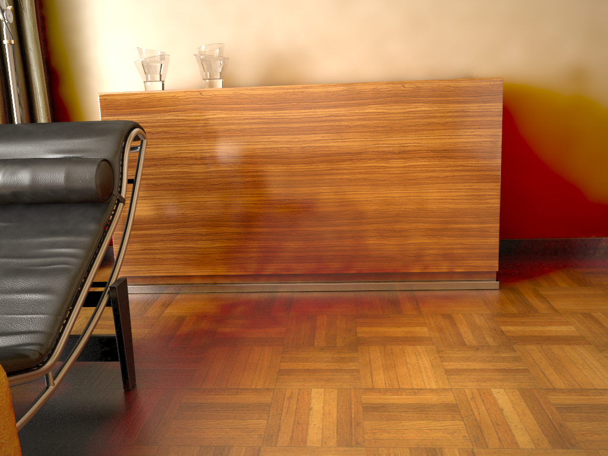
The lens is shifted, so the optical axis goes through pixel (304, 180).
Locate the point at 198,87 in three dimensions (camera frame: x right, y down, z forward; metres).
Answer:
(-0.53, -0.47, 2.62)

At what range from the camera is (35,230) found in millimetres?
1506

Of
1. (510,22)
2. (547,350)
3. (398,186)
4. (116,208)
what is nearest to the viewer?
(116,208)

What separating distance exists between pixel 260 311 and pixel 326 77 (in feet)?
3.82

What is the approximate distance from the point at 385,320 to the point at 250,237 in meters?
0.67

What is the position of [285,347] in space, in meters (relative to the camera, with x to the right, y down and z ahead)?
(-0.06, 0.58, 1.82)

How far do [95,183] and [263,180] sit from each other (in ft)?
2.80

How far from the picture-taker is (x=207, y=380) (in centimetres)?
163

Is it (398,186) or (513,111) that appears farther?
(513,111)

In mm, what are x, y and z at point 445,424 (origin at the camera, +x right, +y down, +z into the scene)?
(369, 638, 1371)

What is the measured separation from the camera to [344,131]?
85.6 inches

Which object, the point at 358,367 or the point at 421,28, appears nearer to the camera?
the point at 358,367

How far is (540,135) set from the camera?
256 centimetres

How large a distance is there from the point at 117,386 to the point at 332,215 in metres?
1.05

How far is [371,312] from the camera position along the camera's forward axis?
81.8 inches

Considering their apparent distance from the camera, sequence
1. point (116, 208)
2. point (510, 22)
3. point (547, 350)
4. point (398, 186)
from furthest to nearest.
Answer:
point (510, 22) > point (398, 186) > point (547, 350) > point (116, 208)

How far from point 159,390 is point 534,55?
216 centimetres

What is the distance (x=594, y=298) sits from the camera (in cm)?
213

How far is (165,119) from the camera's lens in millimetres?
2211

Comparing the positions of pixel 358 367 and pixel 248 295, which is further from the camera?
pixel 248 295

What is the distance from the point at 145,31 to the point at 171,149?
0.74 m

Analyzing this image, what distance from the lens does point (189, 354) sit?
179 centimetres

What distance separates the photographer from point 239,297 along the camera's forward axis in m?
2.28
